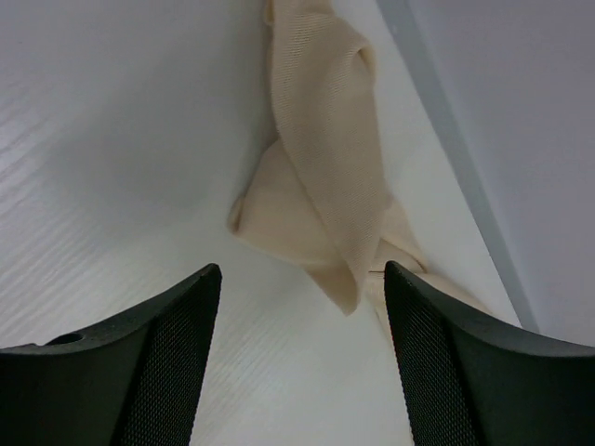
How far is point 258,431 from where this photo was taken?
0.234m

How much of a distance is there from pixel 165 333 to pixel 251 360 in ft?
0.446

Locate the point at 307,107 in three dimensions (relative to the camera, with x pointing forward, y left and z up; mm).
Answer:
(167, -2, 54)

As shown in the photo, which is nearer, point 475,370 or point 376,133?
point 475,370

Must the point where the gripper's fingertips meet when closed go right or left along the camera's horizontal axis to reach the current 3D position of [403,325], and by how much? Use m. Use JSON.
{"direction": "right", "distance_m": 0.035}

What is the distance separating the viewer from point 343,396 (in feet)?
0.876

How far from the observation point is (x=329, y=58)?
0.533ft

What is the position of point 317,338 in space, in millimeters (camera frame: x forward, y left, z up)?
(238, -10, -75)

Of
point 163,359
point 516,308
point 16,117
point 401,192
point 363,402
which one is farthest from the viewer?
point 516,308

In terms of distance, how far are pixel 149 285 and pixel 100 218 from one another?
0.128 ft

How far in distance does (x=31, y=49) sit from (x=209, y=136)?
71mm

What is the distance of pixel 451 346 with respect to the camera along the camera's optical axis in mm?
81

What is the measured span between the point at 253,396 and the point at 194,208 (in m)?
0.126

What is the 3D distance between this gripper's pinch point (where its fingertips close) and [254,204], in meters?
0.047

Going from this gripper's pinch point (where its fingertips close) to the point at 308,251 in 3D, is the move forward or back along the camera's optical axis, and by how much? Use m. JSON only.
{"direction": "forward", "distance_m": 0.034}

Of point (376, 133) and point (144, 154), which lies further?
point (376, 133)

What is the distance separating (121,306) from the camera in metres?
0.170

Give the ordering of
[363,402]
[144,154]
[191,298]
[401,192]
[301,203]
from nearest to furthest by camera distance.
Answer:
[191,298] → [144,154] → [301,203] → [401,192] → [363,402]

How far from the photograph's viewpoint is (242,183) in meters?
0.184

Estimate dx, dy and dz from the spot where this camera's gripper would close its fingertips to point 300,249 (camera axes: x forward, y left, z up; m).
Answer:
(0.034, -0.001, 0.006)

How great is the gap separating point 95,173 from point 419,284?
0.441 ft

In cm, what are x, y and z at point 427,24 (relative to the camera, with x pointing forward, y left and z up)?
(22.4, -7.7, 12.4)

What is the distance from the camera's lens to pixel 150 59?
0.491 feet

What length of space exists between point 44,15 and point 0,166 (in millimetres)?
57

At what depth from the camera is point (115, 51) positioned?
0.469 ft

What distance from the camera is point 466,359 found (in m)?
0.073

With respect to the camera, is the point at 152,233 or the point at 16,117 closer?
the point at 16,117
